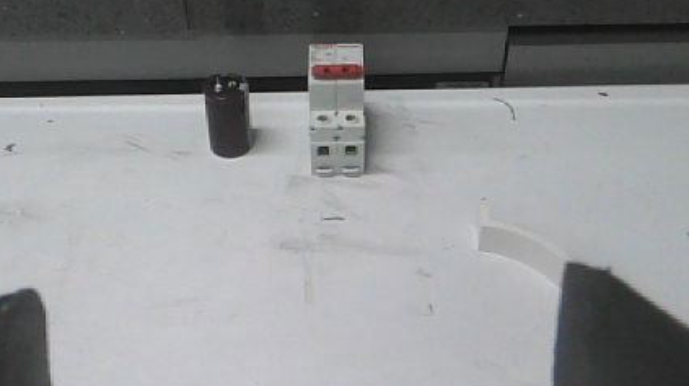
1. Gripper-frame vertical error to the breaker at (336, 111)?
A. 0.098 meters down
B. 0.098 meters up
A
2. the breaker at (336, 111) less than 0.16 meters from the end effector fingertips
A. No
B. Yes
A
